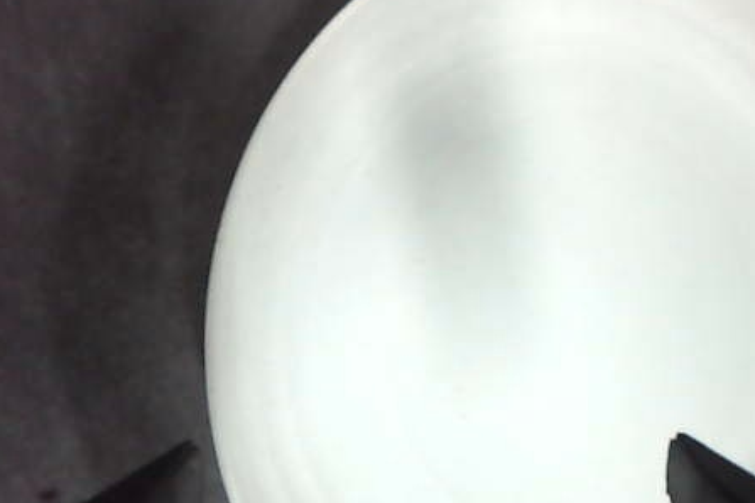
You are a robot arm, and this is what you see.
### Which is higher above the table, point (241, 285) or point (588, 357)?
point (241, 285)

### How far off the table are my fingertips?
about 7.0cm

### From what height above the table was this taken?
about 18.5cm

